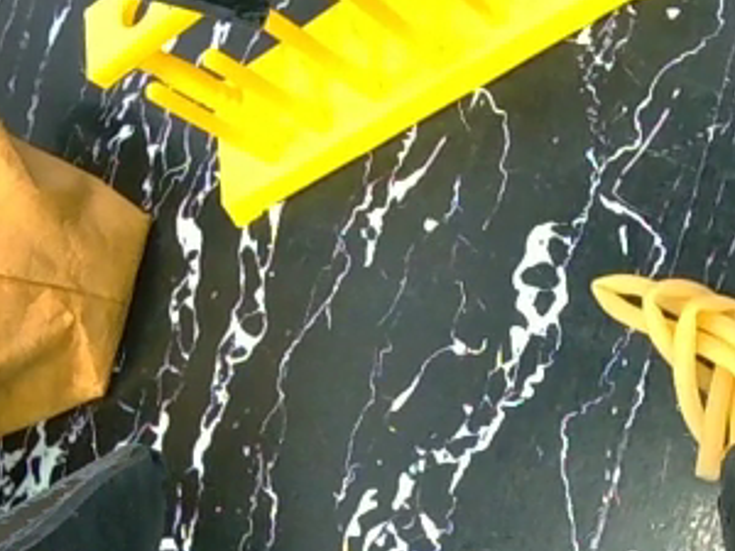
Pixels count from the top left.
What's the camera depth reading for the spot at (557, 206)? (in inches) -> 14.5
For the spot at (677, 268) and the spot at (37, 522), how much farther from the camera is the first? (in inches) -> 8.5
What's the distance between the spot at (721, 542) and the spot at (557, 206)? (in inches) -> 5.5
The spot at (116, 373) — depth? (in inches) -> 20.4
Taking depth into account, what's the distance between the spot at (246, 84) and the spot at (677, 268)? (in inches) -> 7.6
